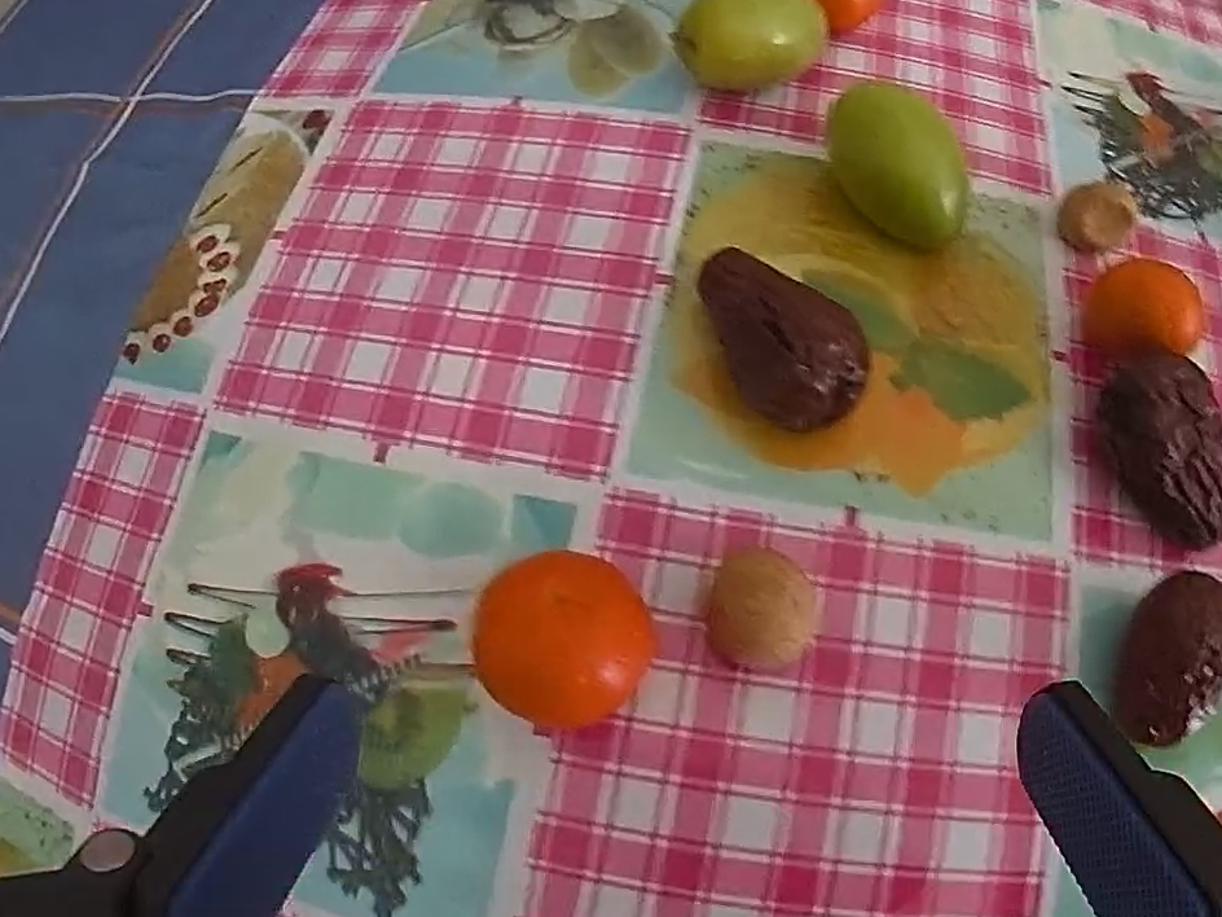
- required jaw opening for the small tan fruit located at (x=763, y=606): 2.5 centimeters
- the small tan fruit located at (x=763, y=606) to the dark avocado located at (x=1181, y=671) dist: 10.2 centimeters
